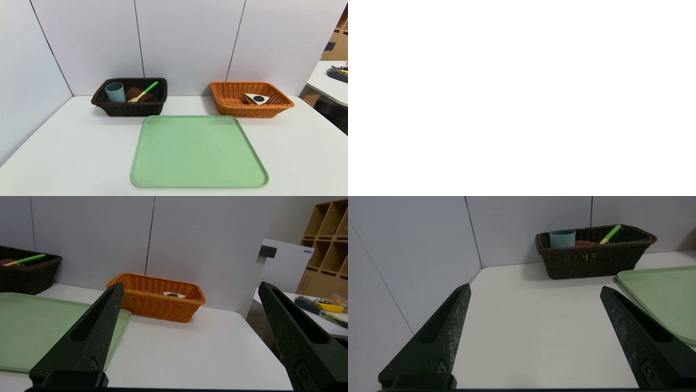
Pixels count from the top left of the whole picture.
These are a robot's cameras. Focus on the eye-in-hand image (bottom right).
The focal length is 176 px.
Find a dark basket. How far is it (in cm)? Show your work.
Position in the image: (594, 260)
Edge pixels: (541, 258), (650, 245)
Span in pixels = sqrt((650 - 541)^2 + (258 - 245)^2) = 110 px
Real span ≈ 26.1 cm
Distance = focal length * real span / span in pixels = 176 * 26.1 / 110 = 41.8 cm
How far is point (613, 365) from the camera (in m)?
0.242
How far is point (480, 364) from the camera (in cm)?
27.1
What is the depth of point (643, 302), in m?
0.347
